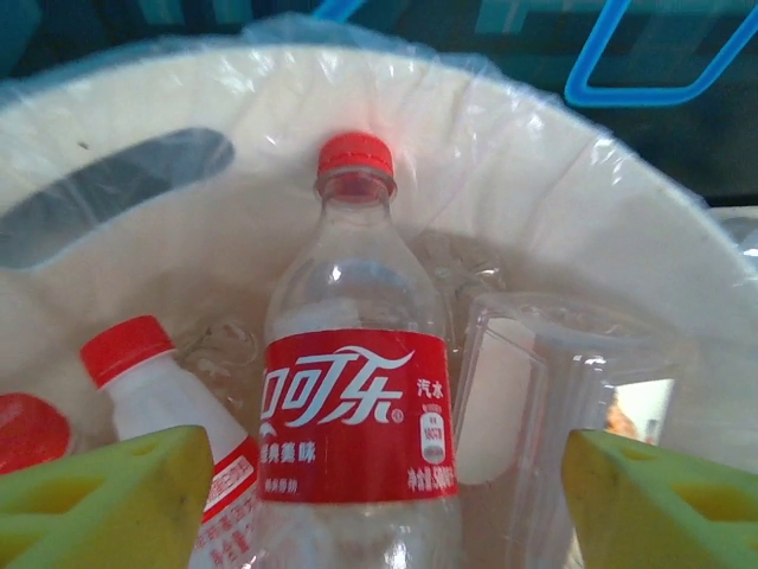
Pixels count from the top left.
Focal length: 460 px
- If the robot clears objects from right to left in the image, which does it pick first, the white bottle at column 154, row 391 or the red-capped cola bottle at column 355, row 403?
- the red-capped cola bottle
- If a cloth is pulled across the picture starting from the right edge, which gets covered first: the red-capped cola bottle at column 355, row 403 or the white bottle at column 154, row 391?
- the red-capped cola bottle
